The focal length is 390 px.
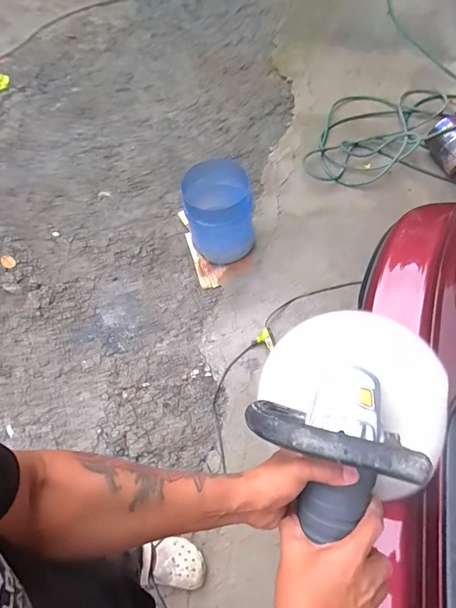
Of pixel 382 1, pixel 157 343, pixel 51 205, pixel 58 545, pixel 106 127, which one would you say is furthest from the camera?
pixel 382 1

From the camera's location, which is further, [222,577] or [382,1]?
[382,1]

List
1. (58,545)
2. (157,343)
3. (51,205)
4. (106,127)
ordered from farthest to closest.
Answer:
(106,127), (51,205), (157,343), (58,545)

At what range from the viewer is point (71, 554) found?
0.33m

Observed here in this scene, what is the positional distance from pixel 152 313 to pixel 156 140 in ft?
3.37

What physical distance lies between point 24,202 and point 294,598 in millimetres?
1861

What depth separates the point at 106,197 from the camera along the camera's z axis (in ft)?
5.79

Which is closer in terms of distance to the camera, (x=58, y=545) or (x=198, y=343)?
(x=58, y=545)

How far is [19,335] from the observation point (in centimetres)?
144.6

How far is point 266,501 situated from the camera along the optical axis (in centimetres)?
39.4

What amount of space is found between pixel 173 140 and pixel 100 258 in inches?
30.99

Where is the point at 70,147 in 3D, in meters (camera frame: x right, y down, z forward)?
(-0.782, -0.777, 1.912)

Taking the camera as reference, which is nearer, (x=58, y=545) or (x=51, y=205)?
(x=58, y=545)

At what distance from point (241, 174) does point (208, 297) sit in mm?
480

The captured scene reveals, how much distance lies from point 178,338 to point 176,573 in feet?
2.36

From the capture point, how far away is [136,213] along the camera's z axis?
67.50 inches

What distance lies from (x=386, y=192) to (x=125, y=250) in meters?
1.15

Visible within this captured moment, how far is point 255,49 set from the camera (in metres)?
2.36

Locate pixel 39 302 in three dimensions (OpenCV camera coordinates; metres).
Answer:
(-0.727, -0.005, 1.493)

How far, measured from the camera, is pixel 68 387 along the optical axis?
135.0 cm

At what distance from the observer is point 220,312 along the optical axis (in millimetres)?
1477

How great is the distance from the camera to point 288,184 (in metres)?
1.75

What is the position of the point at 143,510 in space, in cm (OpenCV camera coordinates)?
(-7.8, 19.2, 35.8)
